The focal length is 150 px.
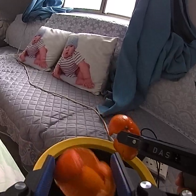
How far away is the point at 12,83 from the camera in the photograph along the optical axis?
0.710 m

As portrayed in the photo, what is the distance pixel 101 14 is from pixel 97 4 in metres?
0.171

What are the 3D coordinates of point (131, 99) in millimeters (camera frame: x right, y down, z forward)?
(173, 4, 729)

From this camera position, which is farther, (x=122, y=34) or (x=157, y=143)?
(x=122, y=34)

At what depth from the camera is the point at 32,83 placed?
2.576 ft

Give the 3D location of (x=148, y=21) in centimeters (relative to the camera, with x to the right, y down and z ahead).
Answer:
(34.4, -51.6, 83.5)

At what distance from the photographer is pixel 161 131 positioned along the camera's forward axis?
71.5 centimetres

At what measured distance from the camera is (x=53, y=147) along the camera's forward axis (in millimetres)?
280

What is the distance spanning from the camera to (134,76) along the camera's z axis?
811 millimetres

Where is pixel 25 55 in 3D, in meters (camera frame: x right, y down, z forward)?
(-0.581, -0.371, 1.067)

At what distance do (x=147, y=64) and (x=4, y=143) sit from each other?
0.922m

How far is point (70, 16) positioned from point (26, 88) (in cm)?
88.3

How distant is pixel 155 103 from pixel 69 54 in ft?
2.081

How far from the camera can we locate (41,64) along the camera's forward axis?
101.7 centimetres

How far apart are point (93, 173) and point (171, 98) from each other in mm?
831

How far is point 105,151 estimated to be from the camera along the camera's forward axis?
35.1cm

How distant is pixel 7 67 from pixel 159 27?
3.623ft

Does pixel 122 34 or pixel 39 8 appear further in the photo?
pixel 39 8

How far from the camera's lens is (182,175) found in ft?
0.476

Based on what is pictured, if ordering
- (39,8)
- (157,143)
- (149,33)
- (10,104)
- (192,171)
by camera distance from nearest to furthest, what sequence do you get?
(192,171) < (157,143) < (10,104) < (149,33) < (39,8)

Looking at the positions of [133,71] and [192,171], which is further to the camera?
[133,71]

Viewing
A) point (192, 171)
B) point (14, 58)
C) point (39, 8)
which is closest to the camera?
point (192, 171)

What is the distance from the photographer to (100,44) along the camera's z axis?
0.867 metres
